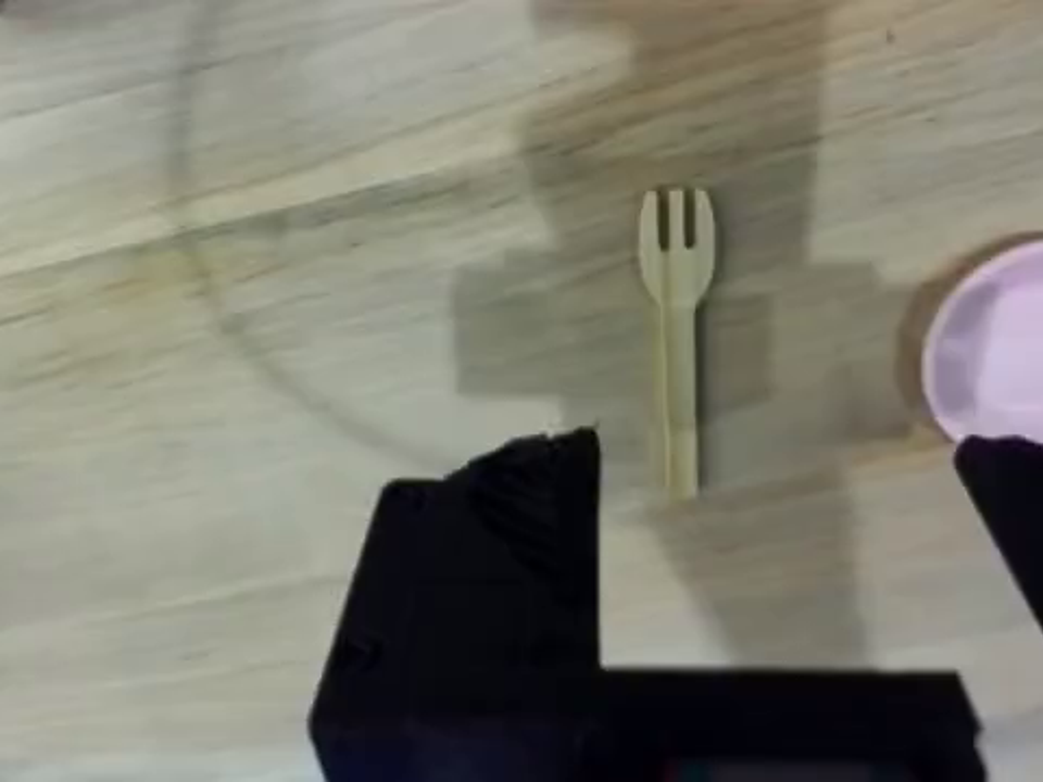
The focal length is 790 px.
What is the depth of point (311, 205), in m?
0.258
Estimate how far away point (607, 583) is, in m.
0.314
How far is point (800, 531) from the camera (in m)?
0.307
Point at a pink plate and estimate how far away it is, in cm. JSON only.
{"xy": [1039, 348], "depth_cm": 27.5}
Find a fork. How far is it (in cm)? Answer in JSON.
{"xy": [674, 224], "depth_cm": 26.1}
